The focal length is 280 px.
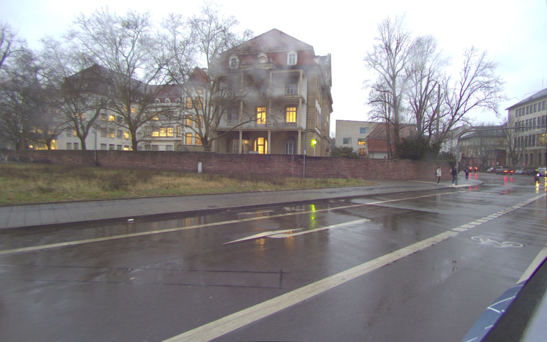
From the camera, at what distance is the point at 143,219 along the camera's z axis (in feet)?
26.0

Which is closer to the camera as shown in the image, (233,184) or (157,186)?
(157,186)

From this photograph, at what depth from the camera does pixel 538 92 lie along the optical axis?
7893 centimetres

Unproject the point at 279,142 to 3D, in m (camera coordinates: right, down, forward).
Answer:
(1.41, -3.70, 43.50)

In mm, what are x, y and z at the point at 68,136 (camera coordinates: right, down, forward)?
(-45199, -6856, 63544)

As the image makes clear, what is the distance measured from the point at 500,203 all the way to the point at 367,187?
23.4 feet

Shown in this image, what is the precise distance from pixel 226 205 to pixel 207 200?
1.21 m

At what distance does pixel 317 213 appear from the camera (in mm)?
9415

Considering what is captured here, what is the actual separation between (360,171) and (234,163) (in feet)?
45.2

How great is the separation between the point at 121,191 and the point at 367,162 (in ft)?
82.3

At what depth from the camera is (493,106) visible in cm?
2948

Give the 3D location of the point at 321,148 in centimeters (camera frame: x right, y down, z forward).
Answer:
(966, -341, 5274)

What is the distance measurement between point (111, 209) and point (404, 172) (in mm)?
30437

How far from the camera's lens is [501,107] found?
30988 mm

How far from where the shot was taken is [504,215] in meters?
9.45

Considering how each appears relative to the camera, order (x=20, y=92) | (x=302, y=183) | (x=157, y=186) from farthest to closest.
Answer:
(x=20, y=92) → (x=302, y=183) → (x=157, y=186)

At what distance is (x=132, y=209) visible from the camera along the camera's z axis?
8535 mm

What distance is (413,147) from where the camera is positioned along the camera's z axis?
105ft

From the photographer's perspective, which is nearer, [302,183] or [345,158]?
[302,183]

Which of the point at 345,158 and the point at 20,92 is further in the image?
the point at 20,92

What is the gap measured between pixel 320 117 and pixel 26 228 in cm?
4863

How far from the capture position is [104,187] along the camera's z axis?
1171 cm

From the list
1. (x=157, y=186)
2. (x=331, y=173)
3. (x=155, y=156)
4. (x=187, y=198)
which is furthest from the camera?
(x=155, y=156)
